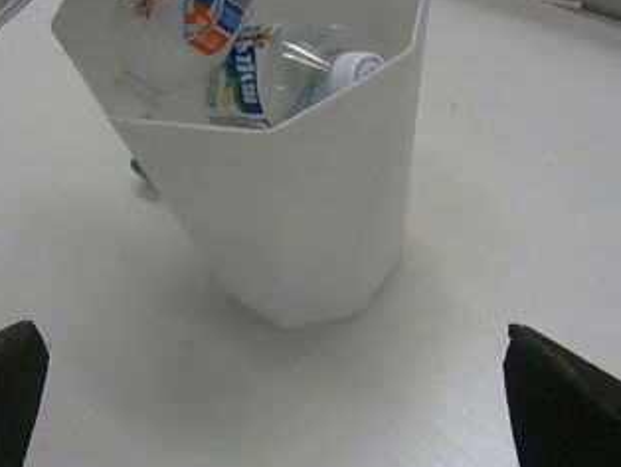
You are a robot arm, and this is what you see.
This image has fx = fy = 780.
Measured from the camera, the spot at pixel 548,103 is 731 mm away.
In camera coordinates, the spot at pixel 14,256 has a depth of 715 mm.
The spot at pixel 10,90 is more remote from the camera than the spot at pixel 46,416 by 212 mm.
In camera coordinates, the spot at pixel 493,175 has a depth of 694 mm.
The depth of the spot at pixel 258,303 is 616 mm.
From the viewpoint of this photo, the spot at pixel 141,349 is 645 mm away.
